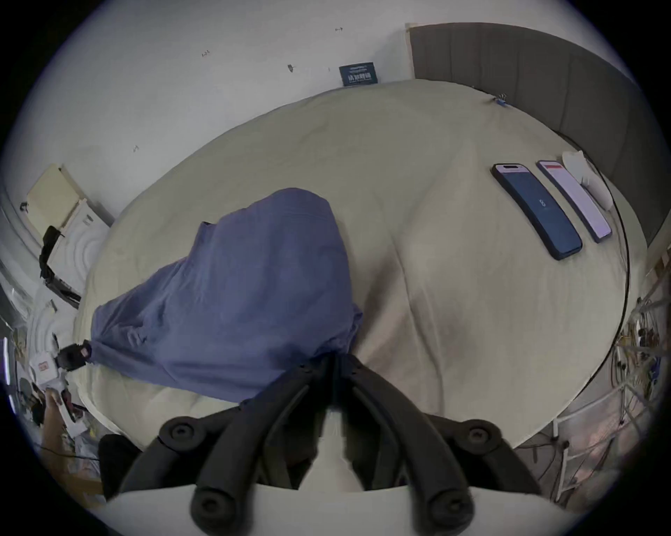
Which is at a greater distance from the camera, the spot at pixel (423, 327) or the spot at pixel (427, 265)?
the spot at pixel (427, 265)
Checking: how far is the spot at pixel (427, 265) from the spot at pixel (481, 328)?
roughly 2.6 inches
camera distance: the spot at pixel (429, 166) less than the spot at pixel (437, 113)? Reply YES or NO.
YES
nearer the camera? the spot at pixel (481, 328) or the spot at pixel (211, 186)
the spot at pixel (481, 328)
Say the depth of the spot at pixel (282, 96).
roughly 27.6 inches
